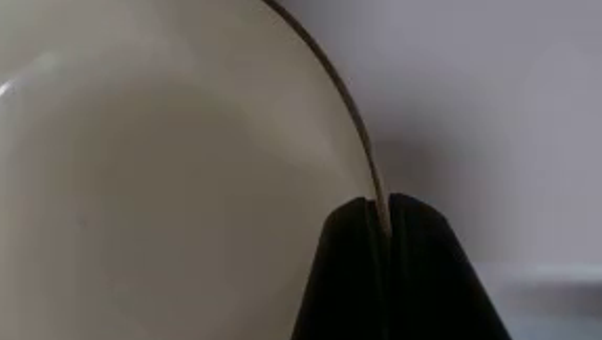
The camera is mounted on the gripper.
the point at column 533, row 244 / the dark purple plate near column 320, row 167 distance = Not in view.
the plate near column 63, row 259 z distance from camera = 17 centimeters.
